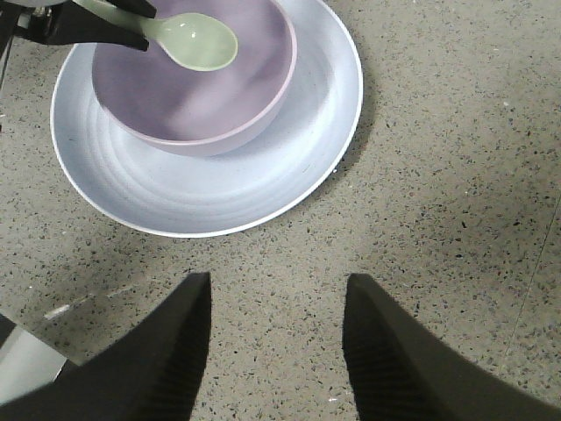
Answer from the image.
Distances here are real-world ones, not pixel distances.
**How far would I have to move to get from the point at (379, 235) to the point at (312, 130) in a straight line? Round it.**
Approx. 9 centimeters

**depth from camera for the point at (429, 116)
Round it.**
Approx. 31 centimeters

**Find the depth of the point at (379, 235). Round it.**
Approx. 28 centimeters

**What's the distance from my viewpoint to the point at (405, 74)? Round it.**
Approx. 33 centimeters

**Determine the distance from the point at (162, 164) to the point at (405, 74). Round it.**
Approx. 19 centimeters

